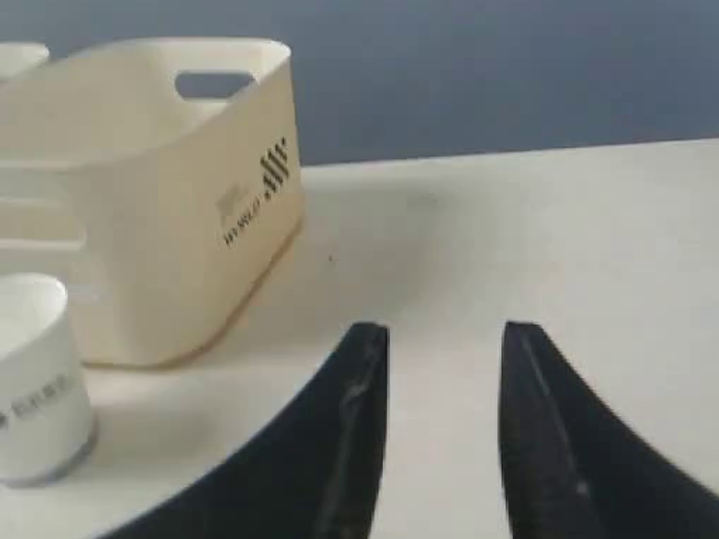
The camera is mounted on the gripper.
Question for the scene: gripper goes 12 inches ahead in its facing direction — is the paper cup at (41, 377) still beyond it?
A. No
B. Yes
A
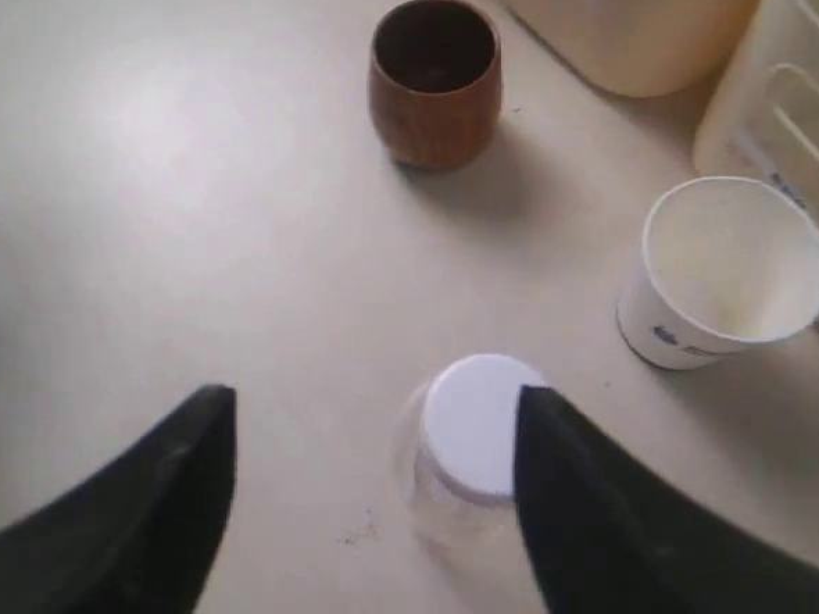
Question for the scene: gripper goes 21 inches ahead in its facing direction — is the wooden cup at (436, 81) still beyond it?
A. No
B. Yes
A
